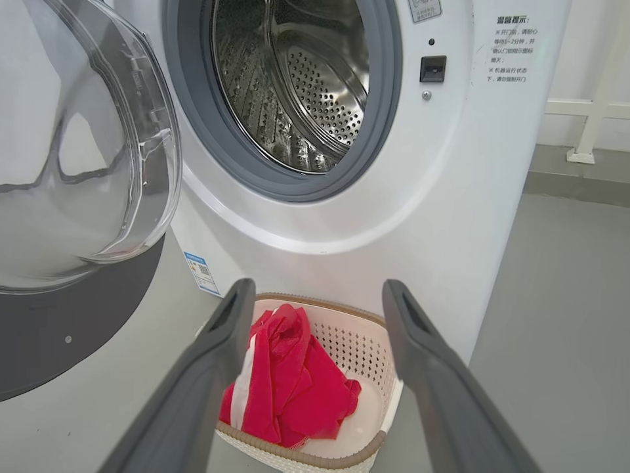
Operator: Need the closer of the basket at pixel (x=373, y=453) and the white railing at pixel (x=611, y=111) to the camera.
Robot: basket
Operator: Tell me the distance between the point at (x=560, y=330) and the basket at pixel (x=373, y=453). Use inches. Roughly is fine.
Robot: 20
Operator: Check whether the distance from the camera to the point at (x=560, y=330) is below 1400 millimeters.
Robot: Yes.
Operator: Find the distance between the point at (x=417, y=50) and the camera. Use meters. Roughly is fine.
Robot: 0.32
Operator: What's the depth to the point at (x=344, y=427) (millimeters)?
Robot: 489
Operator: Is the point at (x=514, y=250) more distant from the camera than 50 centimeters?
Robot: Yes.
